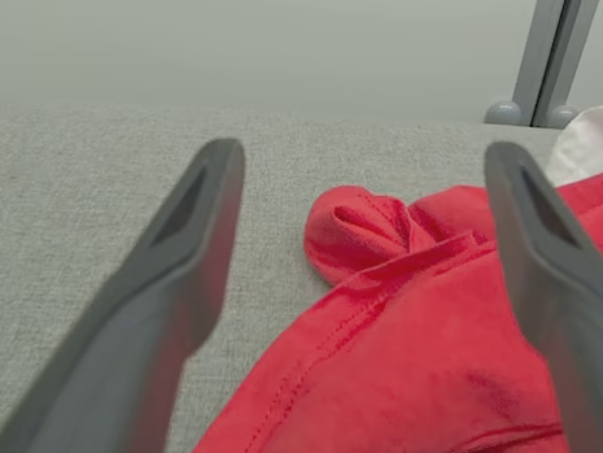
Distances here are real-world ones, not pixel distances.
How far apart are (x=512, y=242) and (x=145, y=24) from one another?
0.631 m

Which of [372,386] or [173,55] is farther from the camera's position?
[173,55]

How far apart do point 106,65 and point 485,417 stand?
601 mm

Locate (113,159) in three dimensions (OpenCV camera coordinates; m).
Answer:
(-0.095, -0.035, 0.336)

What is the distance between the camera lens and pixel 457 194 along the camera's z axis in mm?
260

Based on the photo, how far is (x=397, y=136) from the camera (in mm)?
371

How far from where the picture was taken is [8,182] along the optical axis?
1.034ft

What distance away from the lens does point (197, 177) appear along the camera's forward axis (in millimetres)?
93

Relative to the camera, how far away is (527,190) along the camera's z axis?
89 mm

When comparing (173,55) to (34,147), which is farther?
(173,55)

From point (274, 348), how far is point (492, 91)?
53.1 cm

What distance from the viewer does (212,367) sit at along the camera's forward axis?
0.229 m

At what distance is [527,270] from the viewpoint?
3.21 inches

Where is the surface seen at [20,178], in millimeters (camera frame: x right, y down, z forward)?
(-133, -24, 319)

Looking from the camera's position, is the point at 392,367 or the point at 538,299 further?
the point at 392,367

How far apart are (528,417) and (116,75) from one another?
0.607 meters

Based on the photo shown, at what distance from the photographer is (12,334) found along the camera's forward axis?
24.0cm
